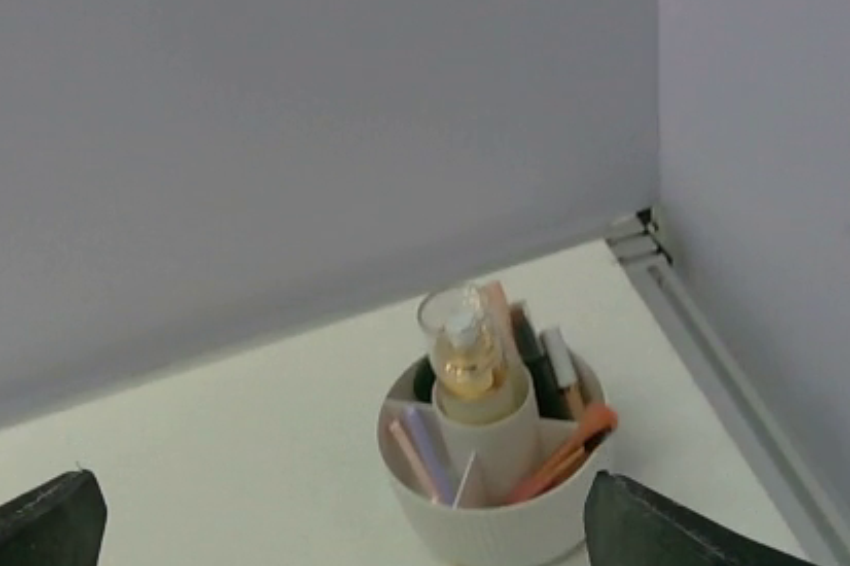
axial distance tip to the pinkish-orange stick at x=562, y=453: 8 inches.
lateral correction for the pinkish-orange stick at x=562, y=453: Right.
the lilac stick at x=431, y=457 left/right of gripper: Right.
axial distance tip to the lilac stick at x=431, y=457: 9 inches.
